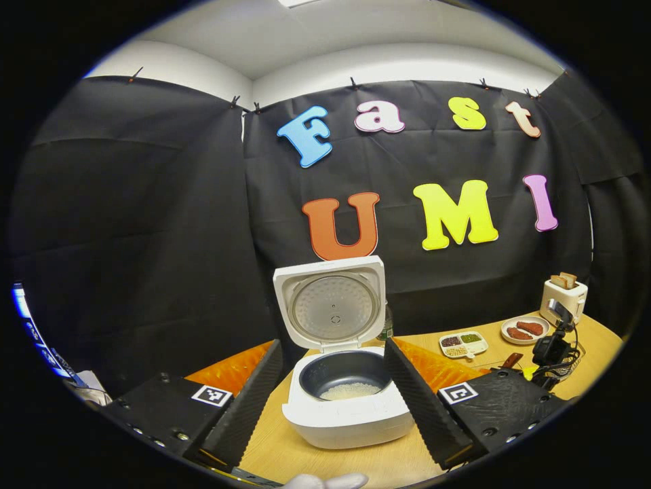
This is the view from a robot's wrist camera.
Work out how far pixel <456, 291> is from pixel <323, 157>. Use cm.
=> 82.5
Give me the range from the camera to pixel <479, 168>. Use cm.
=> 68.2
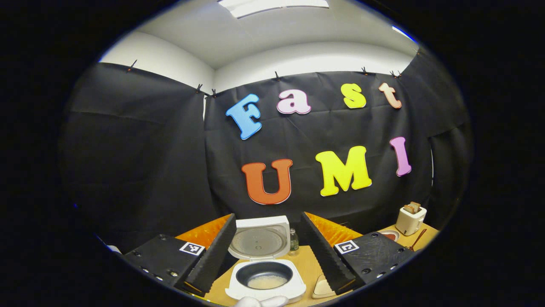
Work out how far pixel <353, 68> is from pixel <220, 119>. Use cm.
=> 126.8
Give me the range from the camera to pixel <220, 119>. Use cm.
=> 91.0
